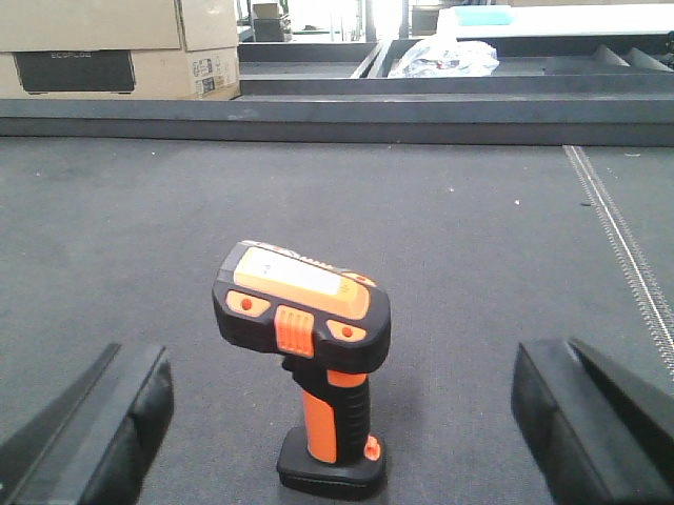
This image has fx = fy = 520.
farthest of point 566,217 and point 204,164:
Point 204,164.
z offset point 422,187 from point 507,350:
29.4 centimeters.
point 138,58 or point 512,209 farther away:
Point 138,58.
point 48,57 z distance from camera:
98.6 centimeters.
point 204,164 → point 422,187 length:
38.0 centimeters.
